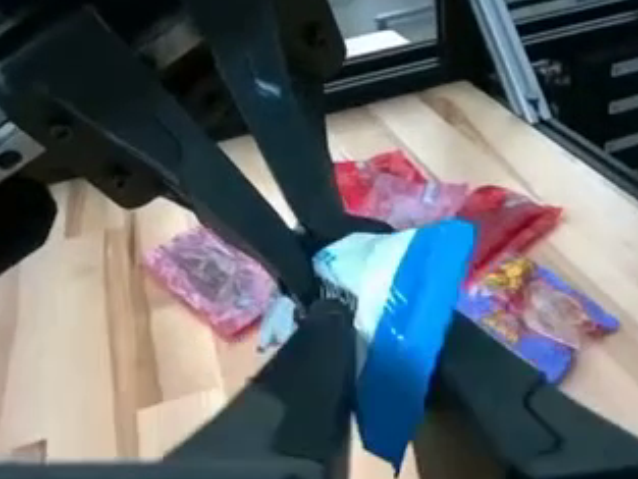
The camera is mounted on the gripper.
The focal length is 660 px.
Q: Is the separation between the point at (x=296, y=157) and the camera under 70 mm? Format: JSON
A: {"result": false}
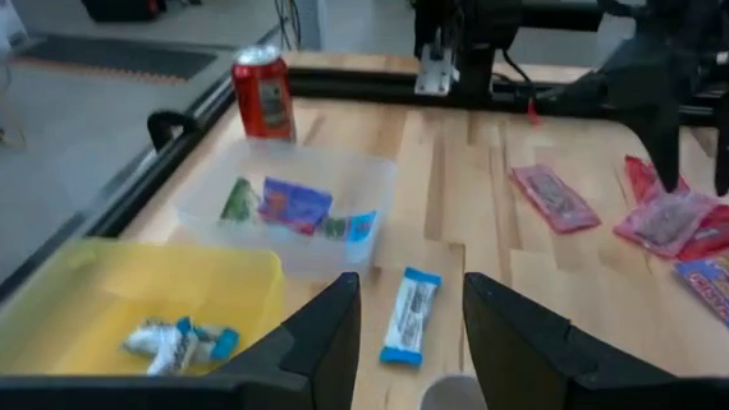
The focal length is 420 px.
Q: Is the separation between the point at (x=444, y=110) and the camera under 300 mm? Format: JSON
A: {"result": false}
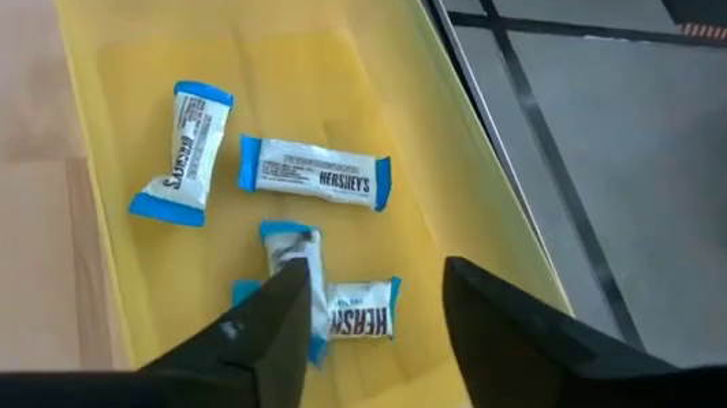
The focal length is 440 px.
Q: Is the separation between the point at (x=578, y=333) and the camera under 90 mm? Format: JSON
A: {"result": true}
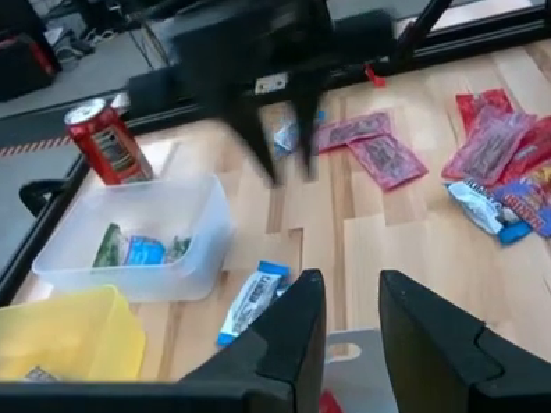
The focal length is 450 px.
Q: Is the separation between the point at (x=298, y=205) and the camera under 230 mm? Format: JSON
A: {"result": false}
